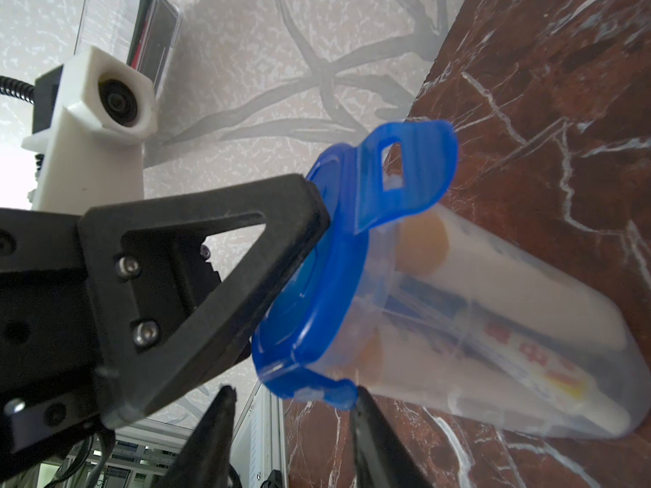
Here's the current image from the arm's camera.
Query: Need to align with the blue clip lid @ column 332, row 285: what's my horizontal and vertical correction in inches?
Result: Go 0.4 in right and 1.6 in up.
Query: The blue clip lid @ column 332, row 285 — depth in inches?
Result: It's about 3.2 in away.
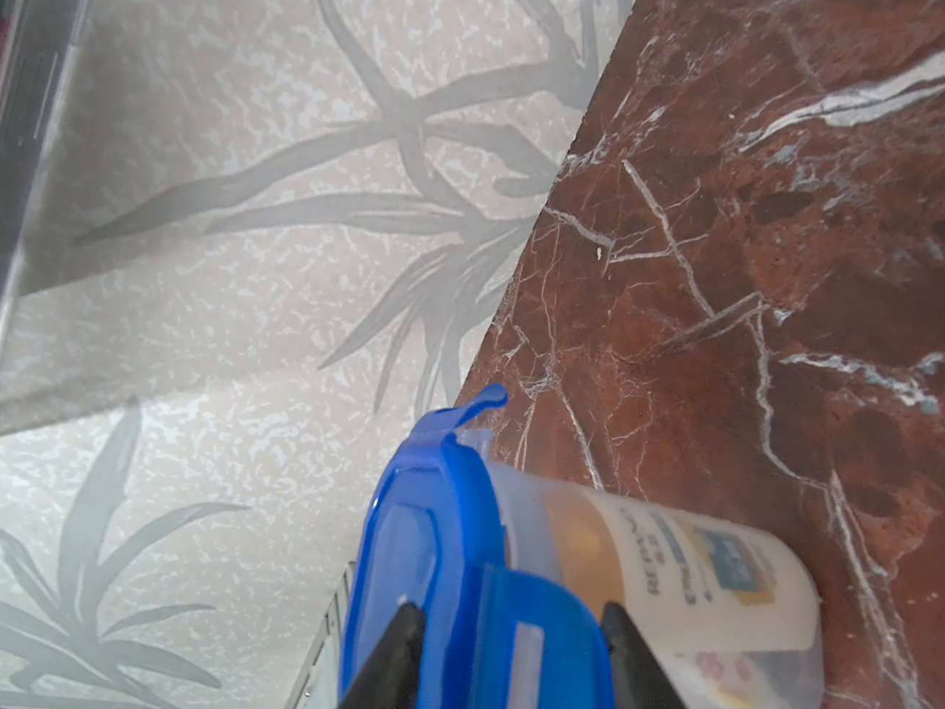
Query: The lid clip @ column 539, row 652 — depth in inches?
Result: It's about 3.1 in away.
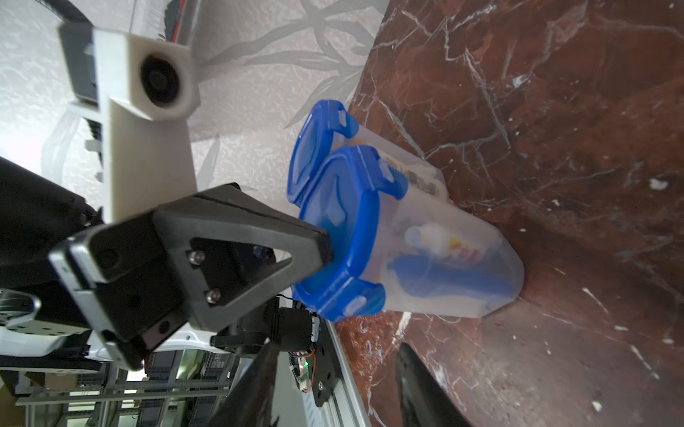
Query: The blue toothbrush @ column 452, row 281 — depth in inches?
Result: It's about 5.4 in away.
